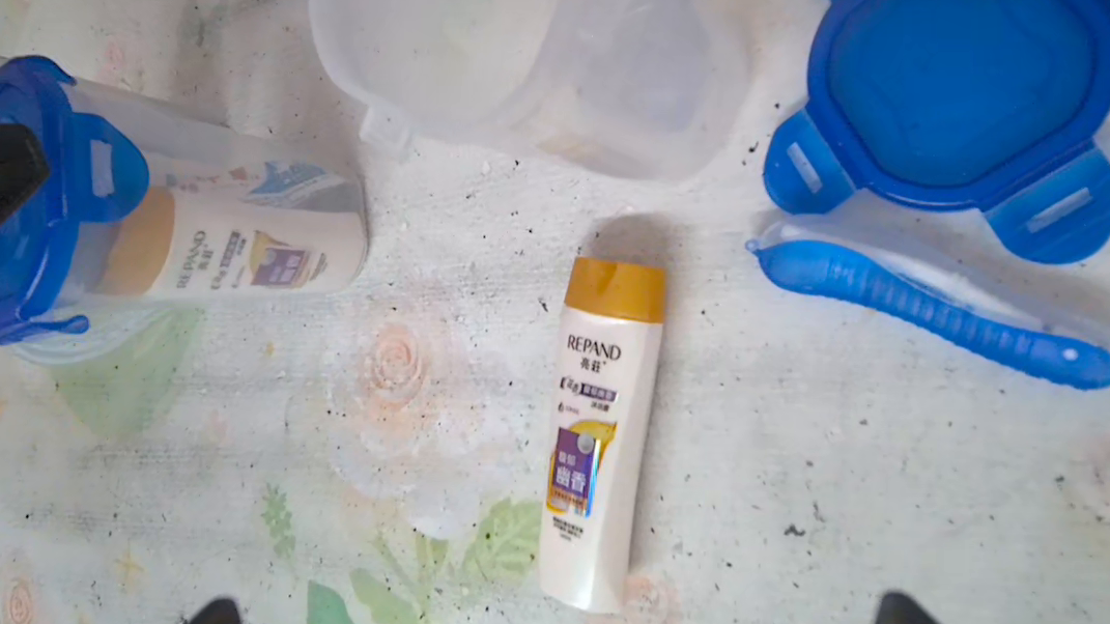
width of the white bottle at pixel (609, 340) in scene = 0.035 m
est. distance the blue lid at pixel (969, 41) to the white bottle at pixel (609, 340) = 0.151 m
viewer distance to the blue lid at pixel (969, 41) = 0.224 m
